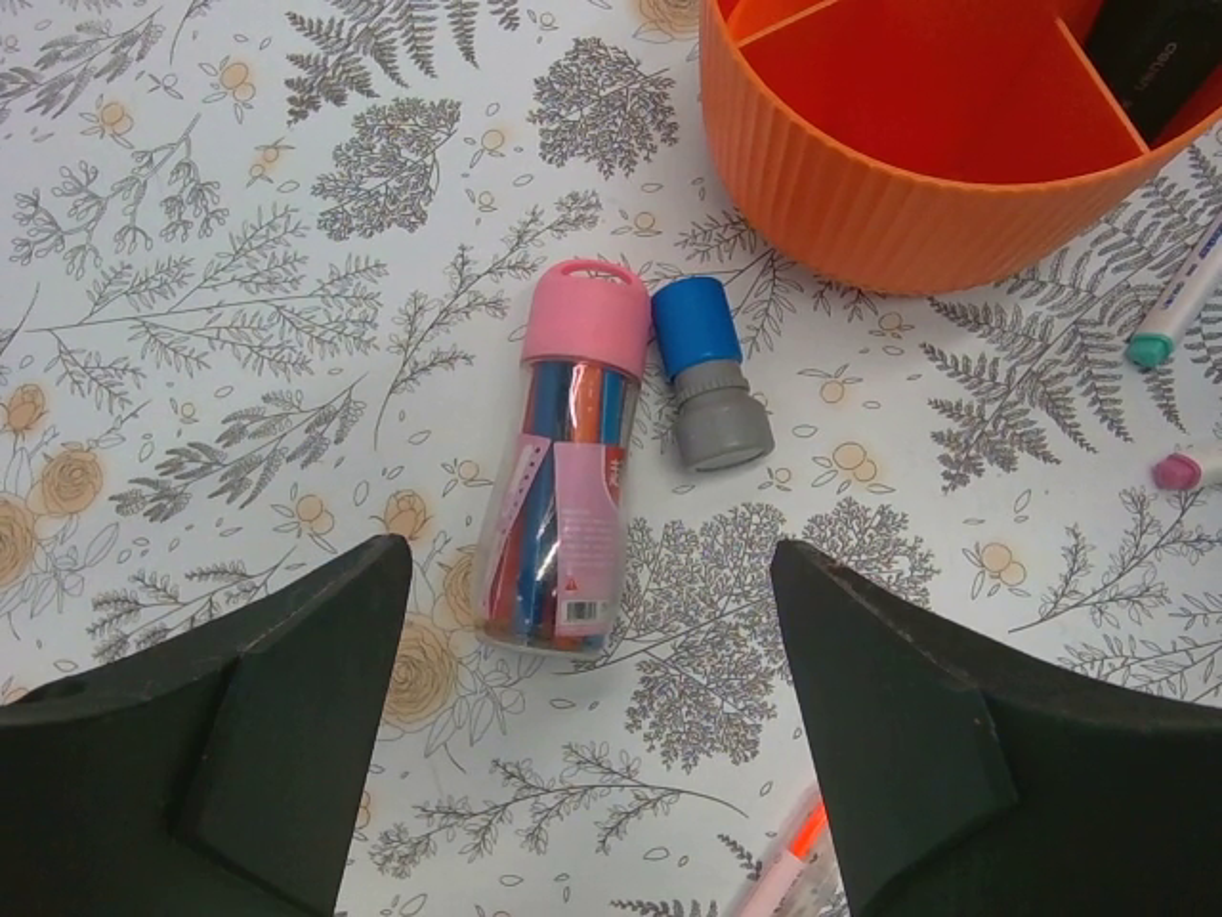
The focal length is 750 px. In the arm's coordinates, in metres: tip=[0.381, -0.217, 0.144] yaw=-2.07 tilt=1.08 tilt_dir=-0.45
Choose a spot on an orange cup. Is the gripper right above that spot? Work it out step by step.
Orange cup: pixel (913, 144)
Going straight down, the gripper lands at: (618, 578)
Error right in the picture ≈ 0.095 m
Error up in the picture ≈ 0.134 m
Picture right, in the arm's axes = (cos(yaw), sin(yaw)) = (cos(-2.07), sin(-2.07)) = (-0.479, -0.878)
Picture up, in the arm's axes = (-sin(yaw), cos(yaw)) = (0.878, -0.479)
Move = error right × picture right + error up × picture up = 0.095 × (-0.479, -0.878) + 0.134 × (0.878, -0.479) = (0.072, -0.148) m
New position = tip + move = (0.381, -0.217) + (0.072, -0.148) = (0.453, -0.365) m
Length of the move = √(0.072² + (-0.148)²) = 0.165 m
Lined up (within 0.02 m)? 0.165 ≥ 0.02, so no
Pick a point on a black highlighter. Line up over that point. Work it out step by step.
Black highlighter: pixel (1152, 48)
Going straight down, the gripper lands at: (618, 578)
Error right in the picture ≈ 0.146 m
Error up in the picture ≈ 0.137 m
Picture right, in the arm's axes = (cos(yaw), sin(yaw)) = (cos(-2.07), sin(-2.07)) = (-0.479, -0.878)
Picture up, in the arm's axes = (-sin(yaw), cos(yaw)) = (0.878, -0.479)
Move = error right × picture right + error up × picture up = 0.146 × (-0.479, -0.878) + 0.137 × (0.878, -0.479) = (0.050, -0.194) m
New position = tip + move = (0.381, -0.217) + (0.050, -0.194) = (0.431, -0.411) m
Length of the move = √(0.050² + (-0.194)²) = 0.200 m
Lined up before moving (within 0.02 m)? 0.200 ≥ 0.02, so no
